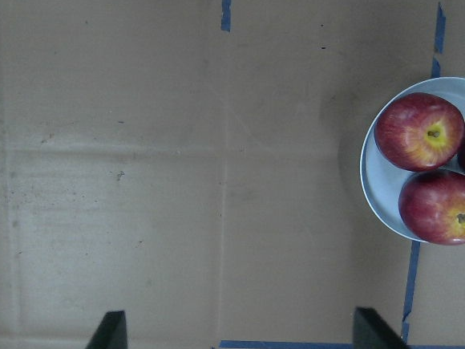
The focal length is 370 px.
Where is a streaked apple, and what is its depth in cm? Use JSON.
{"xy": [419, 131], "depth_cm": 35.5}
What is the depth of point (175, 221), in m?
0.441
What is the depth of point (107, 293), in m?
0.455
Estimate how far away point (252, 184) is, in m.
0.434
